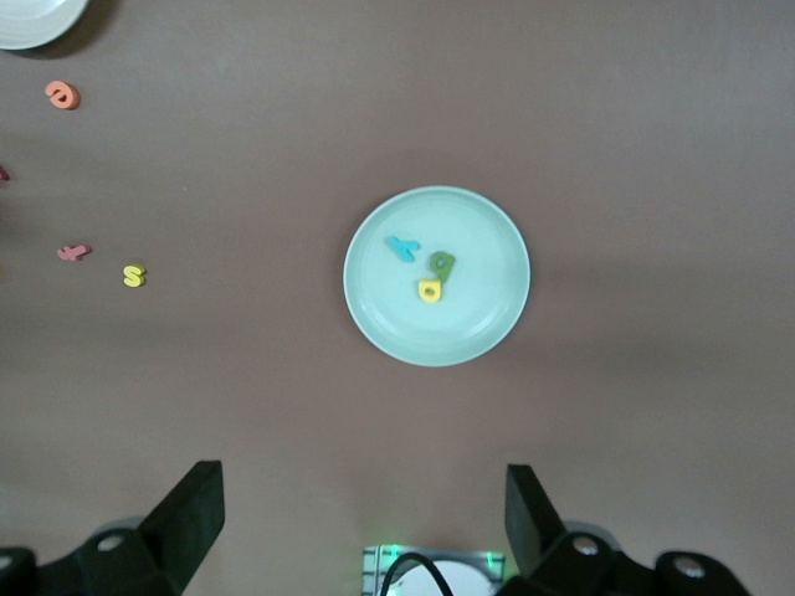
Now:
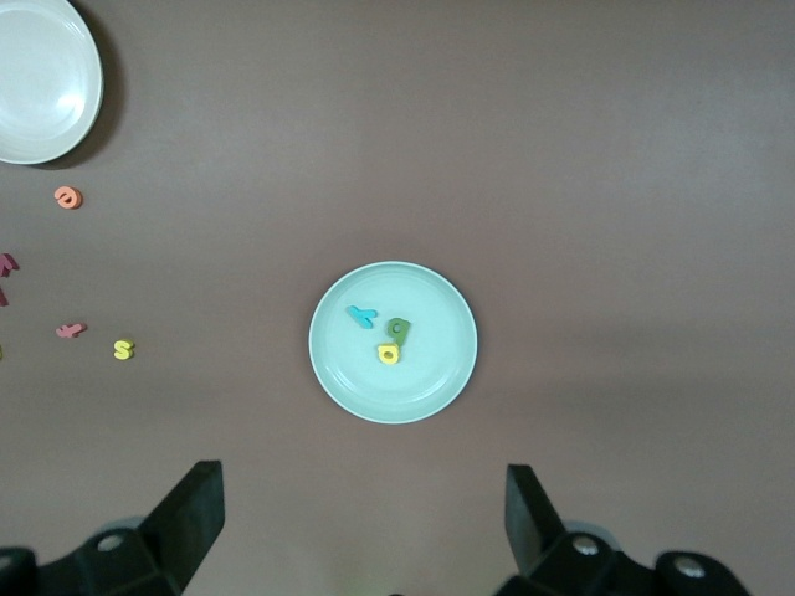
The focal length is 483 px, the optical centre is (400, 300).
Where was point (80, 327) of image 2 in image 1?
[83, 249]
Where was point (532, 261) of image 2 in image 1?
[598, 192]
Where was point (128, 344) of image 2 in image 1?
[139, 270]
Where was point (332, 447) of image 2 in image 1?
[362, 387]
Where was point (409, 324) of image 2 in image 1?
[454, 259]
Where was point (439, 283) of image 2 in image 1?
[493, 214]
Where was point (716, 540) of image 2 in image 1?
[751, 492]
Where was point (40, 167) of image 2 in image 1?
[25, 54]
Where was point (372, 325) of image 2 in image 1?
[413, 259]
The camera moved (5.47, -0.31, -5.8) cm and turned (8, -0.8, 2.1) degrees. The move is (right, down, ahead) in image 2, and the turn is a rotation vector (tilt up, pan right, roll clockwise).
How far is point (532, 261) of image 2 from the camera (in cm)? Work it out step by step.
Match in image 1: (598, 192)
Lens distortion: small
Corrected for the turn = (598, 192) rotated by (-8, 0.8, -2.1) degrees = (599, 254)
Disparity in x = 599 - 532 = 67 px
Pixels from centre = 599 - 400 = 199 px
Depth = (focal length * move right - pixels from centre * move ahead) / disparity = (483 * 5.47 - 199 * (-5.8)) / 67 = (2642.01 - (-1154.2)) / 67 = 3796.21 / 67 = 56.7 cm
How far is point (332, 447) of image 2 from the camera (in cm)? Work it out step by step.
Match in image 1: (362, 387)
Lens distortion: small
Corrected for the turn = (362, 387) rotated by (-8, 0.8, -2.1) degrees = (372, 460)
Disparity in x = 372 - 332 = 40 px
Pixels from centre = 372 - 400 = -28 px
Depth = (focal length * move right - pixels from centre * move ahead) / disparity = (483 * 5.47 - (-28) * (-5.8)) / 40 = (2642.01 - 162.4) / 40 = 2479.61 / 40 = 62.0 cm
